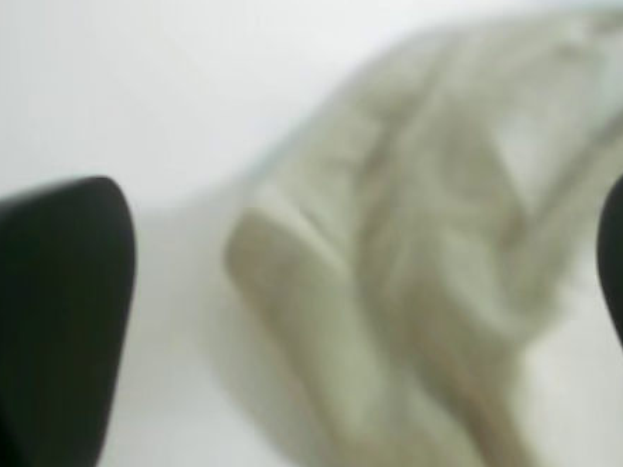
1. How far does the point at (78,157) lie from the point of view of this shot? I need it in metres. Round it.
about 0.17 m
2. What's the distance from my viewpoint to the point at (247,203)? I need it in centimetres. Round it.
about 16 cm
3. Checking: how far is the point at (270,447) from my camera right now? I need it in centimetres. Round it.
about 16 cm
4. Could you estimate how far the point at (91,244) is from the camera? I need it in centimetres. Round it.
about 10 cm
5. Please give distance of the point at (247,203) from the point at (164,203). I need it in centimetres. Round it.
about 2 cm
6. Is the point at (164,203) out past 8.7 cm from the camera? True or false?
true
